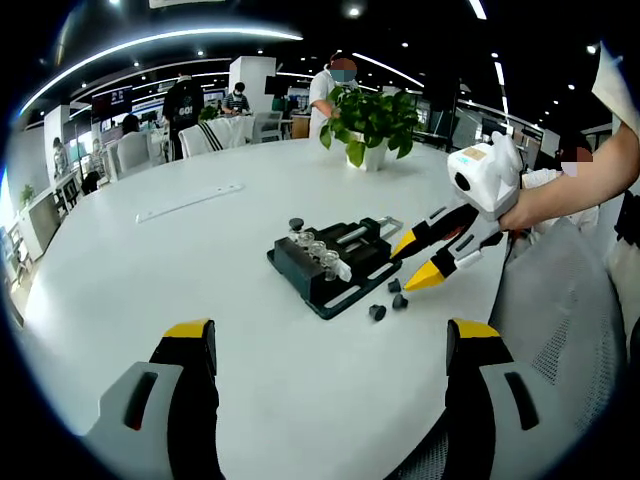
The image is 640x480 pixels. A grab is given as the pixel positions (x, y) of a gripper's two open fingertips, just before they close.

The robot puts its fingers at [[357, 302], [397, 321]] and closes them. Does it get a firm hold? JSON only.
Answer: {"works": true}

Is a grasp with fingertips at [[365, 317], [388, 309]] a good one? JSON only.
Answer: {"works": true}

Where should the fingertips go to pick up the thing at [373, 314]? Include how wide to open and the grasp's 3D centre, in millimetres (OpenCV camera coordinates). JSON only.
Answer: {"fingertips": [[359, 307], [393, 319]], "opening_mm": 41, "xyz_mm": [55, 91, 221]}

